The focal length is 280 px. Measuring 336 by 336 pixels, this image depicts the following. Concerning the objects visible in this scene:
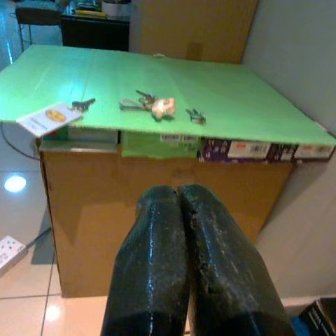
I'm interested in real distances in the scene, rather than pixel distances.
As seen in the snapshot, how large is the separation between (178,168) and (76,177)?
19.3 centimetres

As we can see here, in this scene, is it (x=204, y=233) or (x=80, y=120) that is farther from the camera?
(x=80, y=120)

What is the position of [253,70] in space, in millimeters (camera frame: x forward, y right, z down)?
(825, 249, -282)

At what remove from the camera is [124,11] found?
45.72 inches

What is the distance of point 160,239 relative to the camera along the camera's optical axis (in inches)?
2.52

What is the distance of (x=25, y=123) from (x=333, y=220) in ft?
1.89

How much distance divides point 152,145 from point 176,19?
50.5 centimetres

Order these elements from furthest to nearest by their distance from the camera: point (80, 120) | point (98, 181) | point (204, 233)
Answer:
1. point (98, 181)
2. point (80, 120)
3. point (204, 233)

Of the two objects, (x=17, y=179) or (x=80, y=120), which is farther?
(x=17, y=179)

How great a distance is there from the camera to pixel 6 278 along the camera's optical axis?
2.558 feet

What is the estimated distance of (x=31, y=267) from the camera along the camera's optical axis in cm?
81.9

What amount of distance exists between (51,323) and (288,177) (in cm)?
69.0

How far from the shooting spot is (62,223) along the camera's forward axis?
58.8cm

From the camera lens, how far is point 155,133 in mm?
436

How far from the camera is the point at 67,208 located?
1.845 feet

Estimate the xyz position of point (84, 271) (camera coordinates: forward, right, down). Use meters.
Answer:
(0.710, -0.212, 0.263)

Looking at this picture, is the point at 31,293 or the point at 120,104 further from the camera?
the point at 31,293

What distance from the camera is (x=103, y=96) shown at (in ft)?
1.67

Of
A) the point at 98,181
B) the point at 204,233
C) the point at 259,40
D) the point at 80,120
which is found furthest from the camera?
the point at 259,40

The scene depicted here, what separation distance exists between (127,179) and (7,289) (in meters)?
0.53

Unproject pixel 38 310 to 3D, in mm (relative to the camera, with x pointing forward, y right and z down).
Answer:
(733, -343, 378)

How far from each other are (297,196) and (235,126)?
0.26 metres

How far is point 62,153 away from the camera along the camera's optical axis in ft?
1.59
